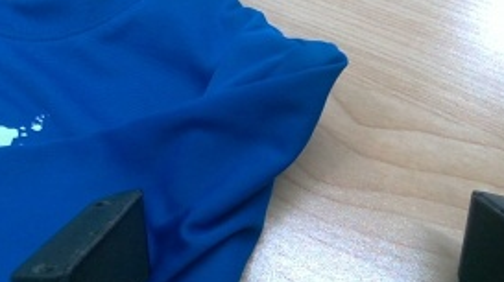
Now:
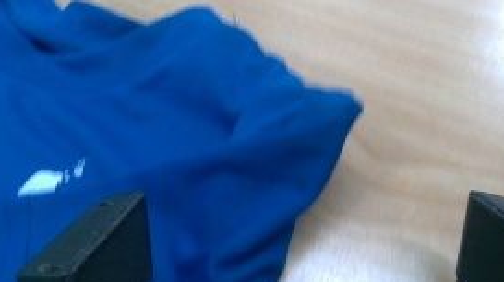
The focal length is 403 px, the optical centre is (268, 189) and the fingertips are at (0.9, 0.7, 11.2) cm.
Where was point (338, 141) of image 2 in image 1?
[319, 99]
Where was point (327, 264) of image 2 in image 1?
[305, 229]
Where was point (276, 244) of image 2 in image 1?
[252, 206]
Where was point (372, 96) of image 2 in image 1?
[353, 58]
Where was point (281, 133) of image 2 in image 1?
[259, 91]
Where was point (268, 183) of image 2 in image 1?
[244, 142]
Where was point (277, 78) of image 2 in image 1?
[256, 31]
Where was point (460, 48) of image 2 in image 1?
[444, 15]
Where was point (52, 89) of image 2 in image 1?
[6, 38]
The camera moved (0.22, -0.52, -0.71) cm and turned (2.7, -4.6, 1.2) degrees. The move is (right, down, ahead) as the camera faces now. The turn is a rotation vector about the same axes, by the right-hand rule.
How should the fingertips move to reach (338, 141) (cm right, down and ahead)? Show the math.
Same point in image 1: (319, 99)
Lens distortion: small
Without the rotation = (319, 99) rotated by (-2.7, 4.6, -1.2) degrees = (350, 116)
Shift in y = 116 − 141 = -25 px
Pixels from centre = 116 − 189 = -73 px
Depth = (focal length × move down − pixels from centre × move ahead) / shift = (403 × (-0.52) − (-73) × (-0.71)) / (-25) = (-209.56 − 51.83) / (-25) = -261.39 / (-25) = 10.5 cm
Right of the camera = (x − centre x) × depth / focal length = (338 − 268) × 10.5 / 403 = 1.8 cm
Down from the camera = (y − centre y) × depth / focal length = (141 − 189) × 10.5 / 403 = -1.3 cm
Offset = (right, down, depth) − fingertips = (1.8, -1.3, 10.5) − (0.9, 0.7, 11.2) = (0.9, -2.0, -0.7) cm
Is that point where the fingertips would close? no
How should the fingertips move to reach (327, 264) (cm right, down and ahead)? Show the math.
Same point in image 1: (305, 229)
Lens distortion: small
Without the rotation = (305, 229) rotated by (-2.7, 4.6, -1.2) degrees = (339, 248)
Shift in y = 248 − 264 = -16 px
Pixels from centre = 248 − 189 = 59 px
Depth = (focal length × move down − pixels from centre × move ahead) / shift = (403 × (-0.52) − 59 × (-0.71)) / (-16) = (-209.56 − (-41.89)) / (-16) = -167.67 / (-16) = 10.5 cm
Right of the camera = (x − centre x) × depth / focal length = (327 − 268) × 10.5 / 403 = 1.5 cm
Down from the camera = (y − centre y) × depth / focal length = (264 − 189) × 10.5 / 403 = 2.0 cm
Offset = (right, down, depth) − fingertips = (1.5, 2.0, 10.5) − (0.9, 0.7, 11.2) = (0.6, 1.3, -0.7) cm
Is that point where the fingertips would close? maybe
